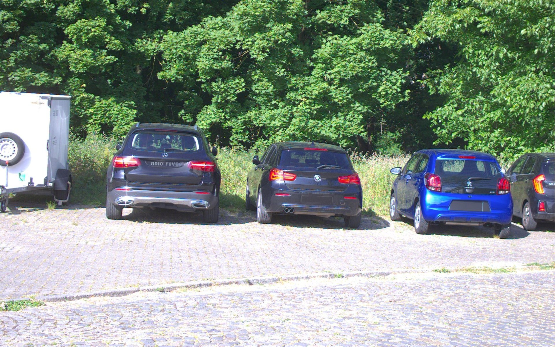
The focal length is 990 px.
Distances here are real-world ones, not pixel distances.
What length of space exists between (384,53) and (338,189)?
44.2 feet

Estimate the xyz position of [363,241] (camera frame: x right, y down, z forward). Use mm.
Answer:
(1326, 1082, 14996)

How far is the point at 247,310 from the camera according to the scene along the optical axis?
8915mm

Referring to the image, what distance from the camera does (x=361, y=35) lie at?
1408 inches

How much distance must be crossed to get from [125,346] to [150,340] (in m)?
0.37

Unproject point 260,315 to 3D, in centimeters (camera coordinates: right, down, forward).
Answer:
(-13, 127, 870)

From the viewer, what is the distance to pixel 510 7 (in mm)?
25098

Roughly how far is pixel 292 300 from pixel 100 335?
2538mm

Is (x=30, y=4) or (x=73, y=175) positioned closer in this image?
(x=73, y=175)

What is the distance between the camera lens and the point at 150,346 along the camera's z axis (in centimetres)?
708

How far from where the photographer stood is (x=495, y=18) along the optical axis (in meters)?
27.0

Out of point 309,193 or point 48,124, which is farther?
point 48,124

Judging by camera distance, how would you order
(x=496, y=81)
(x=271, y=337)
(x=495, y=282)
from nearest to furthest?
(x=271, y=337) → (x=495, y=282) → (x=496, y=81)

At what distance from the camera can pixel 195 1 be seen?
33306 millimetres

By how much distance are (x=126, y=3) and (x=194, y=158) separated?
19410 mm

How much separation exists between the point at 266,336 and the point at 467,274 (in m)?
5.23

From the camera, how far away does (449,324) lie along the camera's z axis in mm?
8641

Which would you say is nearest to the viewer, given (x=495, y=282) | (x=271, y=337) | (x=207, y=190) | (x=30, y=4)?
(x=271, y=337)

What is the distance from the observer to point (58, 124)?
17255 millimetres

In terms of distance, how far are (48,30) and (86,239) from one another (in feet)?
51.9

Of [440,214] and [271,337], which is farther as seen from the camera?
[440,214]

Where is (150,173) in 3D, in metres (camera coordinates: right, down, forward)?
(-1.99, 0.05, 15.76)

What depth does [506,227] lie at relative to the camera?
667 inches
